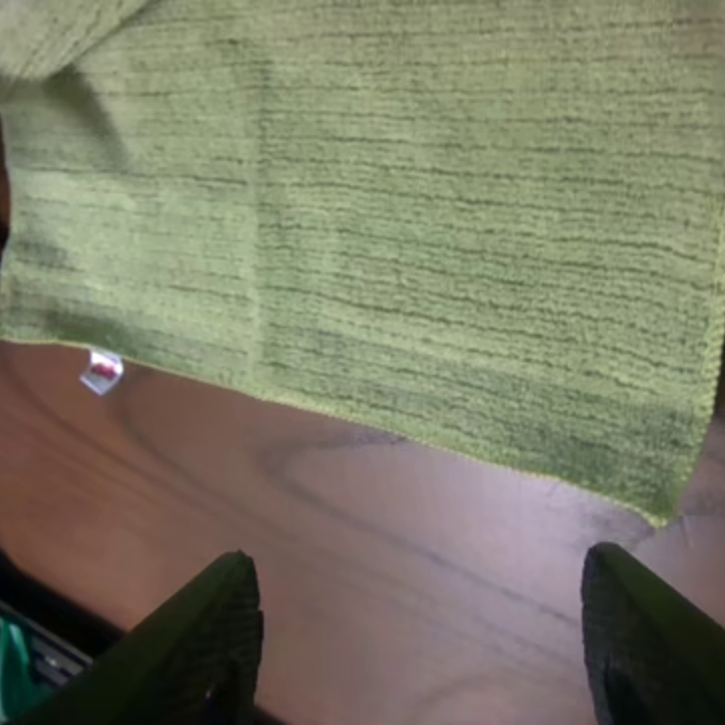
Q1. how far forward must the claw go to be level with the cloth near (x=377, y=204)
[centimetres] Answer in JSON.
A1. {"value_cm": 13.9}

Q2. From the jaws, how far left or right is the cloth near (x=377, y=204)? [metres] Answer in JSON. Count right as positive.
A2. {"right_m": -0.011}

